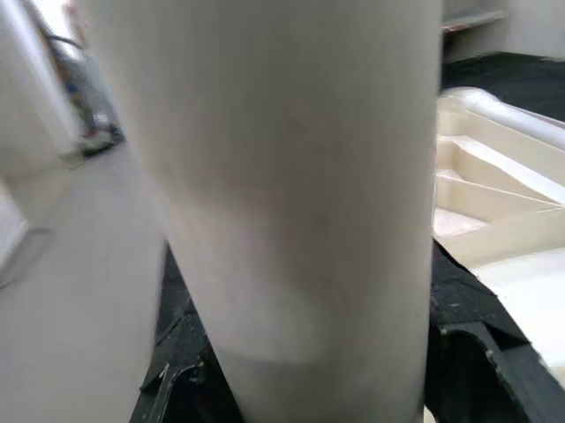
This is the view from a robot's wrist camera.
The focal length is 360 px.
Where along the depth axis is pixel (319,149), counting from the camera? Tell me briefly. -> From the viewpoint of this photo, pixel (319,149) is 4.6 centimeters away.
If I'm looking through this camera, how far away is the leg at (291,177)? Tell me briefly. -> Measured from the camera, the leg at (291,177) is 4.7 centimeters away.
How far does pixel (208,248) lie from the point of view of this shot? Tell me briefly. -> Pixel (208,248) is at a depth of 5.2 centimeters.
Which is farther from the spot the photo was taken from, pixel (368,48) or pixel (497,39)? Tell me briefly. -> Of pixel (368,48) and pixel (497,39), the one farther from the camera is pixel (497,39).
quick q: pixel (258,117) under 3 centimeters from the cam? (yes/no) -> no
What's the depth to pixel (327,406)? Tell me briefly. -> From the lens, pixel (327,406) is about 5.6 centimeters away.
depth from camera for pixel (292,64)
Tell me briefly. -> From the lens, pixel (292,64) is about 4.2 centimeters away.
